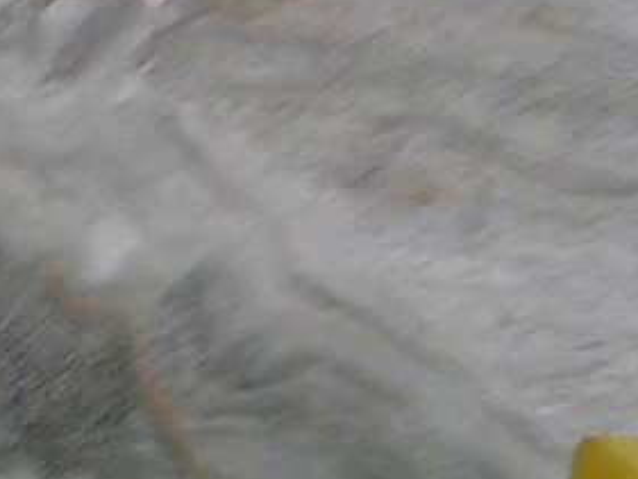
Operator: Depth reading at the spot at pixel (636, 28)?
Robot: 22.4 centimetres
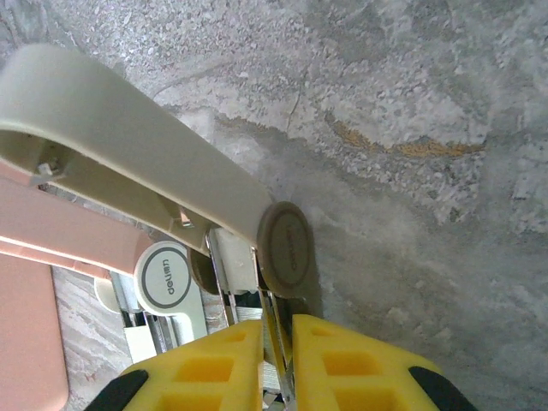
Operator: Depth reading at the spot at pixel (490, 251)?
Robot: 7.7 centimetres
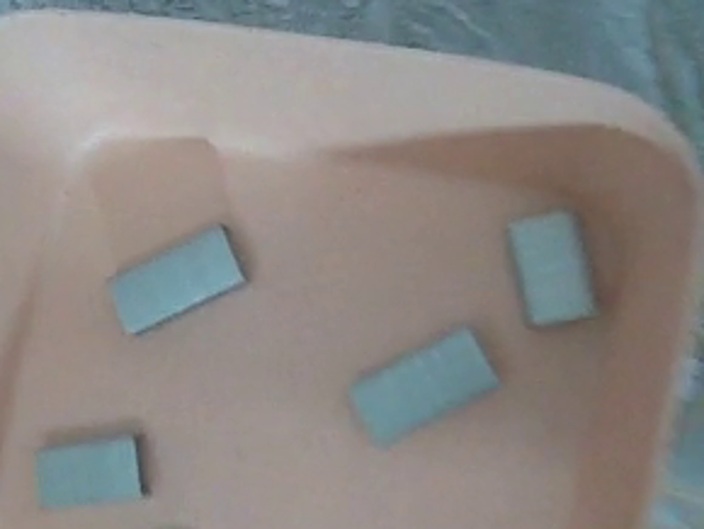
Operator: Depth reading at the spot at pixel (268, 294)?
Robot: 19.0 centimetres
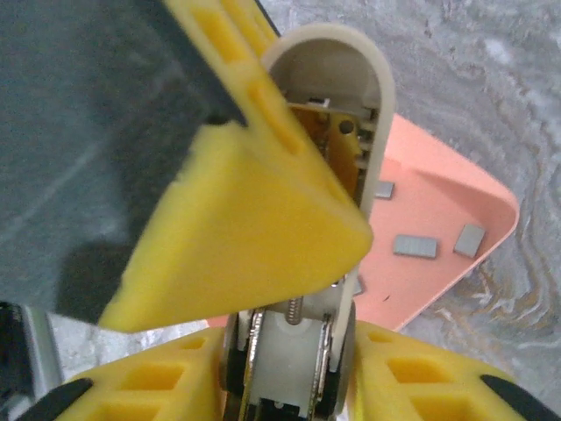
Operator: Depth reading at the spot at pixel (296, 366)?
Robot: 7.1 centimetres
